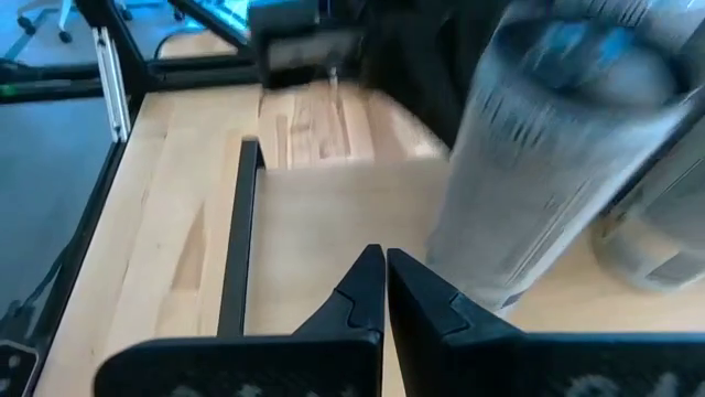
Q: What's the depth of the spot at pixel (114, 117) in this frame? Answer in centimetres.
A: It's roughly 51.1 cm from the lens.
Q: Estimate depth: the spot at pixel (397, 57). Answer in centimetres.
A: About 18.3 cm from the camera.
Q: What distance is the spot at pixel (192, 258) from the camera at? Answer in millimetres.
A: Depth: 398 mm.
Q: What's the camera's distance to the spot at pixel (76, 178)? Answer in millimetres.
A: Maybe 471 mm.
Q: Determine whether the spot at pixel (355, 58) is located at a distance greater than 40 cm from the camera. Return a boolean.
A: False
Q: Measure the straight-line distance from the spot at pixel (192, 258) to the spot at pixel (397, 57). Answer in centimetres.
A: It's about 33.0 cm.
